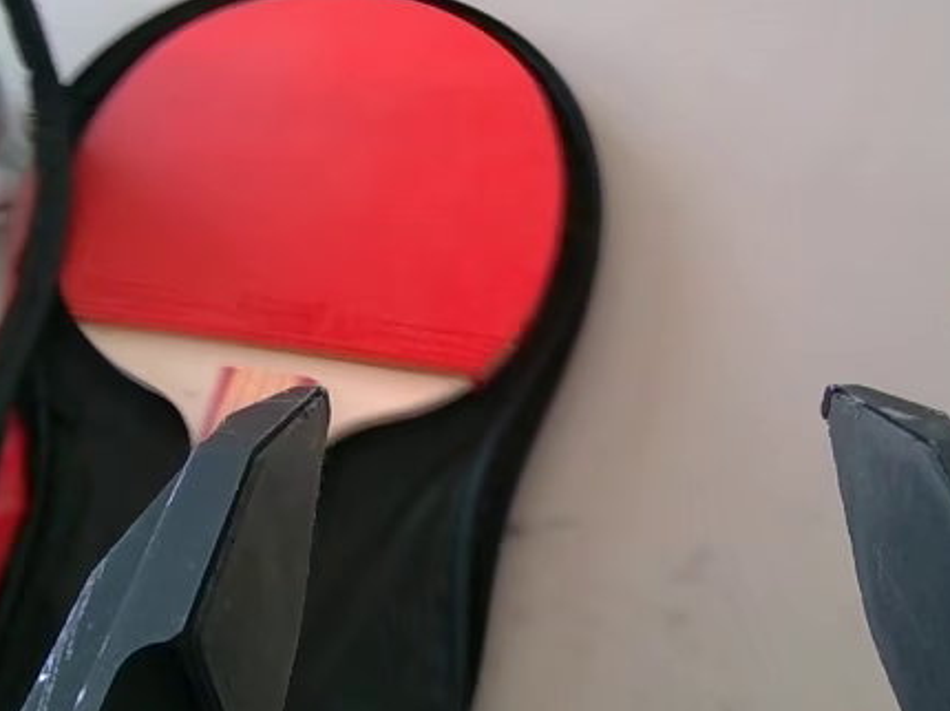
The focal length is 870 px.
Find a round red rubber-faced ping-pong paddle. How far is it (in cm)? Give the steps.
Location: (321, 184)
Edges: (77, 212), (563, 204)
Apparent size = √((563 - 77)² + (212 - 204)²) = 486 px
Real size ≈ 14.4 cm
Depth = focal length · real size / apparent size = 870 · 14.4 / 486 = 25.8 cm
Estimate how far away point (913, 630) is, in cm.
9.6
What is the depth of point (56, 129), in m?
0.268
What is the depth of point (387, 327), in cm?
24.0
